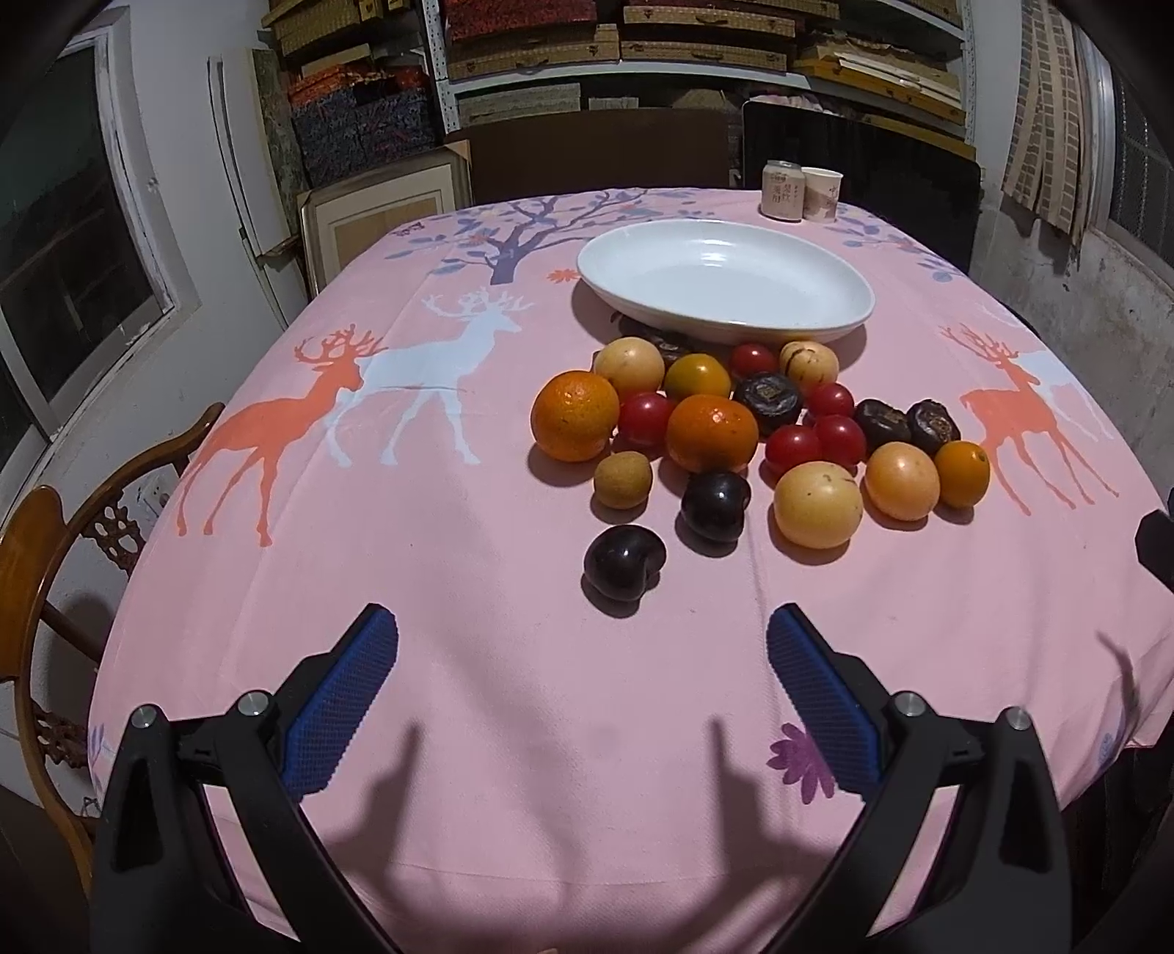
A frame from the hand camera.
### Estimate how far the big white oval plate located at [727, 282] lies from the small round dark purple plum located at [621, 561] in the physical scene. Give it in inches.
The direct distance between the small round dark purple plum located at [621, 561] and the big white oval plate located at [727, 282] works out to 12.3in.

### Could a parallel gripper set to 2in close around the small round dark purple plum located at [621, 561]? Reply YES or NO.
YES

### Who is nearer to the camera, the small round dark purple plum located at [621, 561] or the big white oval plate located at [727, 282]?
Weighing the small round dark purple plum located at [621, 561] against the big white oval plate located at [727, 282] for camera distance, the nearer is the small round dark purple plum.

